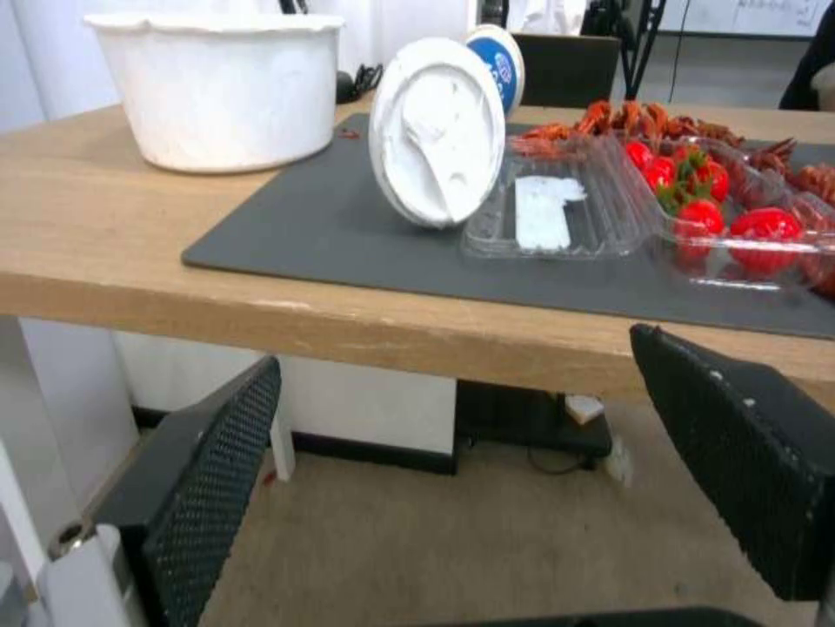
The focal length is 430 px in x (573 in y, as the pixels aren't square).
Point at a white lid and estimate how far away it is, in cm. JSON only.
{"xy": [436, 138], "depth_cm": 26.0}
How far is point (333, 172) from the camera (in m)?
0.39
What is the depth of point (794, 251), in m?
0.22
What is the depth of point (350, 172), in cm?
38.9
